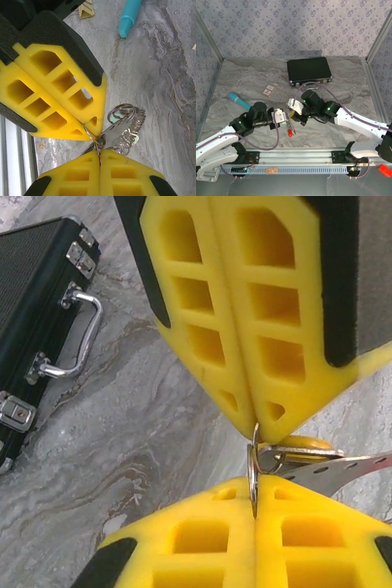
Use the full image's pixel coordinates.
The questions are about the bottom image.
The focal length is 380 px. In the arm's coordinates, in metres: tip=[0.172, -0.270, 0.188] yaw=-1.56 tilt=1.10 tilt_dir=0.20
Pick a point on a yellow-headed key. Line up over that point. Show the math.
Yellow-headed key: at (302, 443)
Going straight down, the gripper lands at: (350, 573)
Gap right in the picture ≈ 0.011 m (measured in the arm's xy plane; from this camera angle, the point appears left of the landing spot)
Gap up in the picture ≈ 0.018 m
Picture right, in the arm's axes = (cos(yaw), sin(yaw)) = (cos(-1.56), sin(-1.56)) = (0.011, -1.000)
Picture up, in the arm's axes = (-sin(yaw), cos(yaw)) = (1.000, 0.011)
Move = gap right × picture right + gap up × picture up = 0.011 × (0.011, -1.000) + 0.018 × (1.000, 0.011) = (0.018, -0.011) m
Target = tip + move = (0.172, -0.270) + (0.018, -0.011) = (0.190, -0.281) m
Length of the move = √(0.018² + (-0.011)²) = 0.021 m
Already lined up (within 0.02 m)? 0.021 ≥ 0.02, so no
